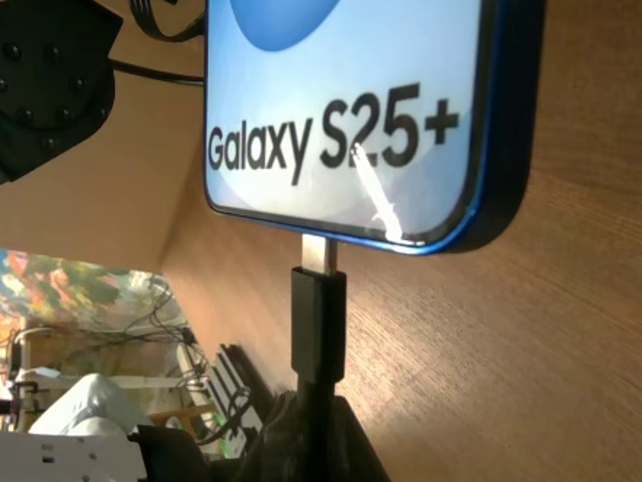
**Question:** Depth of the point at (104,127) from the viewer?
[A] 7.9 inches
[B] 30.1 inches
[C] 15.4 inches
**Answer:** B

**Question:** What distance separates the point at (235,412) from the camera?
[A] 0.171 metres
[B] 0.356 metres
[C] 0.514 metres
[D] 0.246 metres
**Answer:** C

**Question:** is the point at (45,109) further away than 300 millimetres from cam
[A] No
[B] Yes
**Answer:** A

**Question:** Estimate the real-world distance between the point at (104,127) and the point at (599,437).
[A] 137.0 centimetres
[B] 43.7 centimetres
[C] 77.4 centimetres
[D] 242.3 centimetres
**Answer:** C

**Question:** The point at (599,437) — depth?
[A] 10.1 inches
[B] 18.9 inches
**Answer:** A

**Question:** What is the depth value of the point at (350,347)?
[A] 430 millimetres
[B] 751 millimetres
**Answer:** A

